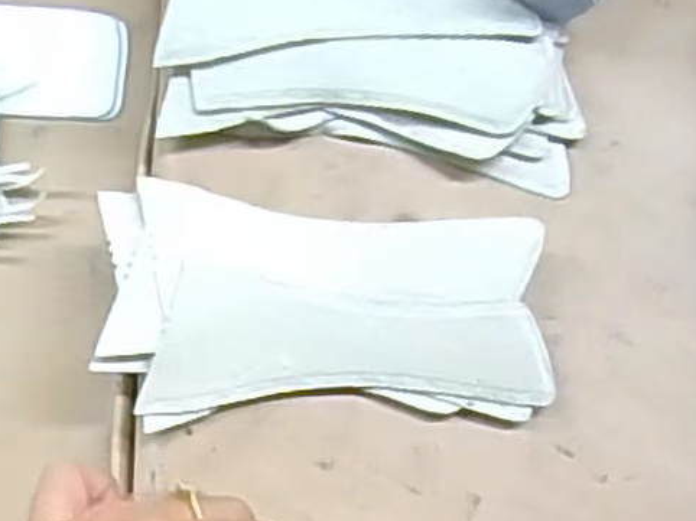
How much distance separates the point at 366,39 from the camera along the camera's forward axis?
0.418 m

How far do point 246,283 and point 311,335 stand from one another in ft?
0.106

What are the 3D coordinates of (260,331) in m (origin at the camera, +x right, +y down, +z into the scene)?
(-0.034, 0.027, 0.392)

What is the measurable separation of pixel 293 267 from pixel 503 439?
4.18 inches

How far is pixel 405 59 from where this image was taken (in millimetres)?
421

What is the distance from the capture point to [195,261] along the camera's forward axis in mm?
392

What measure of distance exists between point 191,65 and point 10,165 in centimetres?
9.6

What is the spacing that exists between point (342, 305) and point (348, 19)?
11.8cm

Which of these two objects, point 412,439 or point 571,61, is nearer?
point 412,439

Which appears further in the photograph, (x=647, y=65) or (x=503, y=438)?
(x=647, y=65)

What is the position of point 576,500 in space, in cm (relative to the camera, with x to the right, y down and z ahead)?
(8.9, 9.3, 40.0)

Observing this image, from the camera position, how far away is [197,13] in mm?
407

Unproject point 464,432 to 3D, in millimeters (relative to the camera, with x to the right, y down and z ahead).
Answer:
(45, 67, 400)

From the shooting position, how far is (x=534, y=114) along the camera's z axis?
0.428 meters

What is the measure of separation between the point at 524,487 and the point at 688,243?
0.409 ft

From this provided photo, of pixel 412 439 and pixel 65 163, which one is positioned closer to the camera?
pixel 412 439

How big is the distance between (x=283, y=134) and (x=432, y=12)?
3.18 inches

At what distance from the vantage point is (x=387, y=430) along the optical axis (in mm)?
397

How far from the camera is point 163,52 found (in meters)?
0.407

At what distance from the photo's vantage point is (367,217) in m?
0.423

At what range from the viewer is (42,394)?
41.7 cm
